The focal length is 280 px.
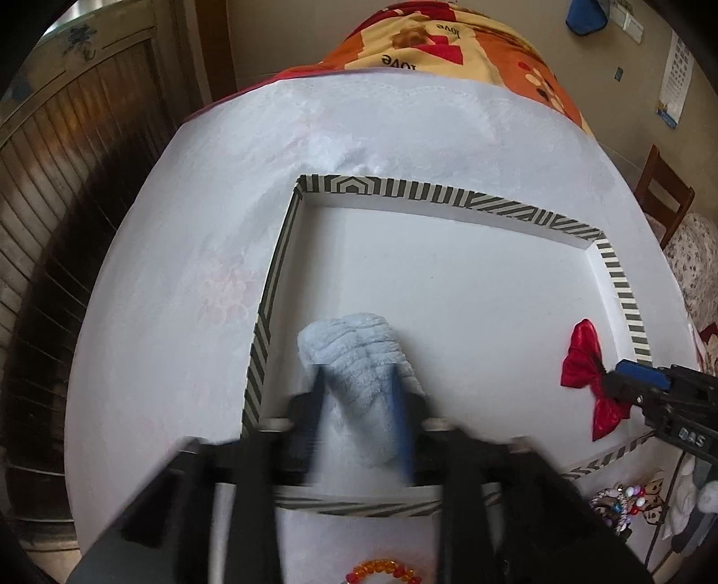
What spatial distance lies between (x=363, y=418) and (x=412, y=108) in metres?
0.328

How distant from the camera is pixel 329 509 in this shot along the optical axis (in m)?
0.108

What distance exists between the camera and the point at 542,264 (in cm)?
22.4

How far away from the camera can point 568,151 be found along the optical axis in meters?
0.287

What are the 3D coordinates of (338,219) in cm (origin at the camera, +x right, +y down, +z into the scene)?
(-1.7, -6.9, 22.7)

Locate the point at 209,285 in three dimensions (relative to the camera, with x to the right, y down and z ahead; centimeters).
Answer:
(-11.6, -1.2, 19.2)

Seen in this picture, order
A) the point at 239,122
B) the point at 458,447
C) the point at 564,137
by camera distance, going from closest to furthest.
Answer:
the point at 458,447 < the point at 239,122 < the point at 564,137

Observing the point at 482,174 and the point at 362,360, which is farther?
the point at 482,174

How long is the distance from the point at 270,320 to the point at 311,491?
0.348ft

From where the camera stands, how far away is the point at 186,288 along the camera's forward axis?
7.45 inches

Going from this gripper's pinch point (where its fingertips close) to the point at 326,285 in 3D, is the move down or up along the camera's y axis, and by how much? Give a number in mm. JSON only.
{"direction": "up", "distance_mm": 46}

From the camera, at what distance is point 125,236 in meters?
0.209

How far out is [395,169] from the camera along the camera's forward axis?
259 millimetres

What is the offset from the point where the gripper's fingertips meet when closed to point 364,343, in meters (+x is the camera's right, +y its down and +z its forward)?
(0.003, -0.013, 0.009)

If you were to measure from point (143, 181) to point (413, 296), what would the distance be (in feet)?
1.610

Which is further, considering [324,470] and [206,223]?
[206,223]

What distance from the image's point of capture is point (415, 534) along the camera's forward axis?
121 mm

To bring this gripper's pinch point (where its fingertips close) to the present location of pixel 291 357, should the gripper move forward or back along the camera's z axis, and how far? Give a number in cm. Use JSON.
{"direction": "forward", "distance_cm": 3.9}

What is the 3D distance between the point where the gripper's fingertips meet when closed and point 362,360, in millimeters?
7

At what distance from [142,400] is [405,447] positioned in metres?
0.187

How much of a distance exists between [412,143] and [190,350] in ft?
0.946

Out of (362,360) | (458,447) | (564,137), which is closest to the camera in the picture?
(458,447)

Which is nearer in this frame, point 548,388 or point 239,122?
point 548,388

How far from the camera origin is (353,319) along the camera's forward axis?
0.493 ft

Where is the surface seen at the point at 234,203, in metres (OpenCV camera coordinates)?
(-0.119, -0.093, 0.232)

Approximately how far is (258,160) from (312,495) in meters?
0.303

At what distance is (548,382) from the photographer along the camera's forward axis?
6.69 inches
